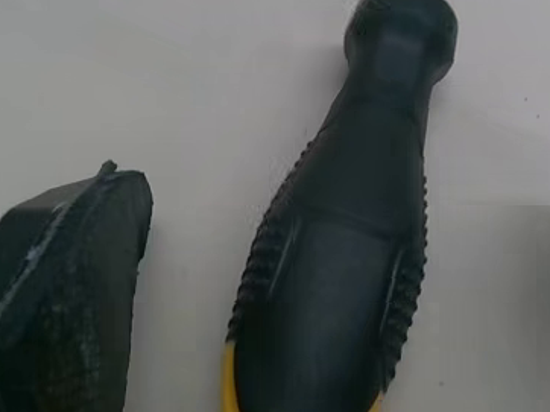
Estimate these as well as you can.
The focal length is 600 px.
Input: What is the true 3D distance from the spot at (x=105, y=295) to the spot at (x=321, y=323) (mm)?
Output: 28 mm
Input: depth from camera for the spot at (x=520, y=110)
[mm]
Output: 121 mm
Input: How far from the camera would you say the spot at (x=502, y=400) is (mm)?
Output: 94 mm
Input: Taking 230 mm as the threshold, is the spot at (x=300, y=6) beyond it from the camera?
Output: no
